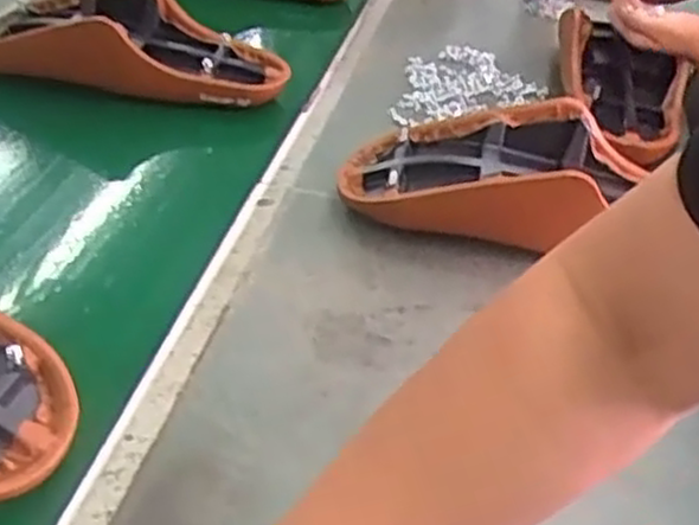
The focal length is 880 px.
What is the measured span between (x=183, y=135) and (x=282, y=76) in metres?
0.17

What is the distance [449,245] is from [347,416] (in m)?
0.30

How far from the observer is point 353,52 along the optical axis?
4.619 feet

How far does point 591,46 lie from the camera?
1.32m

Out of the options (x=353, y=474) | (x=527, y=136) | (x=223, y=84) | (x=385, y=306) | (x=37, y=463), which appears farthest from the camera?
(x=223, y=84)

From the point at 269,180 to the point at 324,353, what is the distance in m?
0.31

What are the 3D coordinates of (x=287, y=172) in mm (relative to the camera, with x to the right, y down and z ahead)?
(-78, -112, 1101)

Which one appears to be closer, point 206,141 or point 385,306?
point 385,306

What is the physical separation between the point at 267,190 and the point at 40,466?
0.48 meters

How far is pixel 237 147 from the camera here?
1.31 metres

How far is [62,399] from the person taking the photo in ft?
2.39

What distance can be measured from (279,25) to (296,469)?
107.6 centimetres

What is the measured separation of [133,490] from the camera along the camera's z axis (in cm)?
67.6

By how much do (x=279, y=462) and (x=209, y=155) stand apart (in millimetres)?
645

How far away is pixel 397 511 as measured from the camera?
1.218 feet

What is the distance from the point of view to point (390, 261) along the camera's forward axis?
0.98 meters

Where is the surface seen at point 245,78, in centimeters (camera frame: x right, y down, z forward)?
(-14.4, -25.4, 122.2)

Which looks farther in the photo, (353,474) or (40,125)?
(40,125)

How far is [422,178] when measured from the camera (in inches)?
39.75

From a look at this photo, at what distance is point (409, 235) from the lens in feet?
3.30

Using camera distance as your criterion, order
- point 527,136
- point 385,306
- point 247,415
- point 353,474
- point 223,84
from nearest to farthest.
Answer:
point 353,474, point 247,415, point 385,306, point 527,136, point 223,84

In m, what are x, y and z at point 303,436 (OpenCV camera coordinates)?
(-0.039, 0.148, 0.744)
